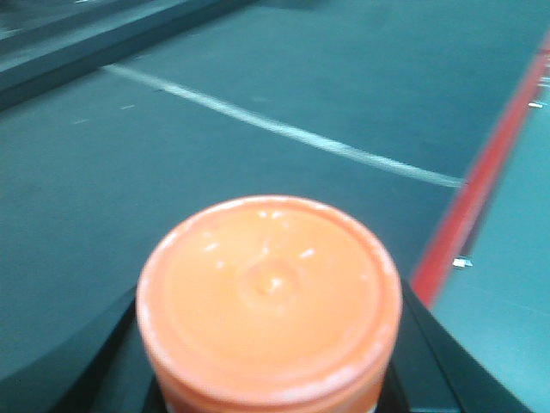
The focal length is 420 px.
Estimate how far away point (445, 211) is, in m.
0.602
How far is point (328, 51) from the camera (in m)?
1.060
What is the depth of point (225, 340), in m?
0.081
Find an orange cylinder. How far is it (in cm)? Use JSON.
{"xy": [268, 297], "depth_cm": 8.7}
